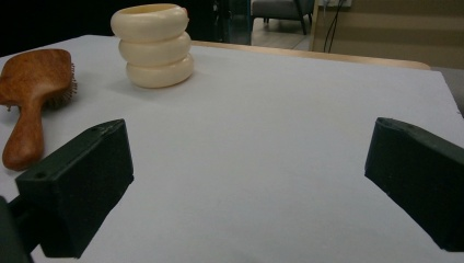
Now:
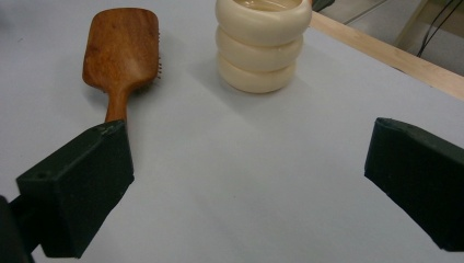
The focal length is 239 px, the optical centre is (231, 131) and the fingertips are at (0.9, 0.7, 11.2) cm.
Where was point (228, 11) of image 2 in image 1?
[120, 21]
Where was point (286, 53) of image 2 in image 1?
[176, 45]
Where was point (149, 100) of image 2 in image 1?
[66, 111]
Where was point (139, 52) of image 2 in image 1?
[51, 72]
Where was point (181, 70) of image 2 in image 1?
[97, 89]
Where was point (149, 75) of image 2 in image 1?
[62, 85]
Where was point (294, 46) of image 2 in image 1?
[182, 40]
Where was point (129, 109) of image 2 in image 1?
[44, 119]
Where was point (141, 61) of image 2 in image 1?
[54, 77]
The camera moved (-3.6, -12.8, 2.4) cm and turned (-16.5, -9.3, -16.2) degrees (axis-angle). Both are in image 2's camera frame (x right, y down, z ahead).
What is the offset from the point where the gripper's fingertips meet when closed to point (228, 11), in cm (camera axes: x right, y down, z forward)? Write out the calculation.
In image 1: (120, 21)
Lens distortion: small
With the camera's turn undone = (120, 21) rotated by (16.5, 9.3, 16.2) degrees = (196, -96)
Parallax in y = -96 - 11 = -107 px
Pixels from centre = -96 - 131 = -227 px
Depth = (focal length * move down - pixels from centre * move ahead) / parallax = (239 * (-12.8) - (-227) * 2.4) / (-107) = (-3059.2 - (-544.8)) / (-107) = -2514.4 / (-107) = 23.5 cm
Right of the camera = (x - centre x) * depth / focal length = (228 - 231) * 23.5 / 239 = -0.3 cm
Down from the camera = (y - centre y) * depth / focal length = (11 - 131) * 23.5 / 239 = -11.8 cm
From the fingertips = (right, down, depth) - fingertips = (-0.3, -11.8, 23.5) - (0.9, 0.7, 11.2) = (-1.2, -12.5, 12.3) cm
If I closed now, would that point be between the fingertips? no
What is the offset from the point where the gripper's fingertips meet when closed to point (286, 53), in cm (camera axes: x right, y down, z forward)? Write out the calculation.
In image 1: (176, 45)
Lens distortion: small
With the camera's turn undone = (176, 45) rotated by (16.5, 9.3, 16.2) degrees = (250, -50)
Parallax in y = -50 - 53 = -103 px
Pixels from centre = -50 - 131 = -181 px
Depth = (focal length * move down - pixels from centre * move ahead) / parallax = (239 * (-12.8) - (-181) * 2.4) / (-103) = (-3059.2 - (-434.4)) / (-103) = -2624.8 / (-103) = 25.5 cm
Right of the camera = (x - centre x) * depth / focal length = (286 - 231) * 25.5 / 239 = 5.9 cm
Down from the camera = (y - centre y) * depth / focal length = (53 - 131) * 25.5 / 239 = -8.3 cm
From the fingertips = (right, down, depth) - fingertips = (5.9, -8.3, 25.5) - (0.9, 0.7, 11.2) = (5.0, -9.0, 14.3) cm
If I closed now, would that point be between the fingertips? no
